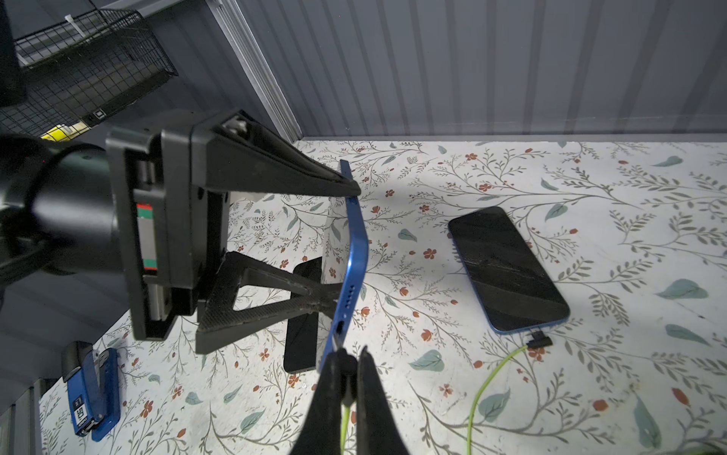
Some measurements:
Query: How long is it, the blue-edged phone at <521, 299>? Round it.
Result: 0.15 m
Query: Planning a pinch grasp: is the blue-edged phone at <521, 299> narrower than the 0.05 m finger gap? (yes/no)
Result: no
